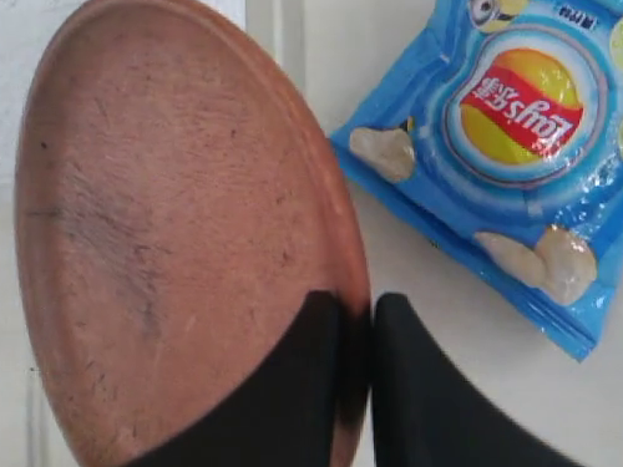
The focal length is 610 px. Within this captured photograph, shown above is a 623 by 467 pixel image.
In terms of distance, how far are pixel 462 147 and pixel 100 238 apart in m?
0.12

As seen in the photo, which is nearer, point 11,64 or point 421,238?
point 421,238

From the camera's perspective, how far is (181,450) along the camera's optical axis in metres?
0.07

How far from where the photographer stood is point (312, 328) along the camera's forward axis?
0.329 ft

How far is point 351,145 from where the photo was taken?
0.833ft

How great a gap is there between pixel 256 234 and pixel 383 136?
0.373 ft

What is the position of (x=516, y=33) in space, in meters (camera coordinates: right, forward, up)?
(0.070, 0.203, 0.068)

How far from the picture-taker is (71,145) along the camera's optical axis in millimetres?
194

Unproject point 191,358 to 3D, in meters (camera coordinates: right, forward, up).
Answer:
(-0.032, 0.171, -0.033)

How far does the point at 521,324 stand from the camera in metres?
0.23

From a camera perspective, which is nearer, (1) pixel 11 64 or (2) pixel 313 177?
(2) pixel 313 177

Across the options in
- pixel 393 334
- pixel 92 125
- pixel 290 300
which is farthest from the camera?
pixel 92 125

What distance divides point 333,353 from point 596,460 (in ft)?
0.56

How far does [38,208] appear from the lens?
0.679 feet

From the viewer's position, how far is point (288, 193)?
13.3 cm

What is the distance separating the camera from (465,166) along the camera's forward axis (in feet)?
0.71

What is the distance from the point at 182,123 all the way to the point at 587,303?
14.8 cm

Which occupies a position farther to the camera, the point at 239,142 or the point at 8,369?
the point at 8,369

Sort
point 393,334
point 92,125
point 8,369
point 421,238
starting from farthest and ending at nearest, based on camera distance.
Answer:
point 8,369 → point 421,238 → point 92,125 → point 393,334

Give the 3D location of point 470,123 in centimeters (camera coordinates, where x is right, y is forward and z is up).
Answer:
(5.6, 21.3, 3.9)

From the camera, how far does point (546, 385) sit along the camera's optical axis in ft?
0.75

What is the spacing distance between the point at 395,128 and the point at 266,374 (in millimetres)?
169

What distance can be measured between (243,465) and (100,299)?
148 millimetres
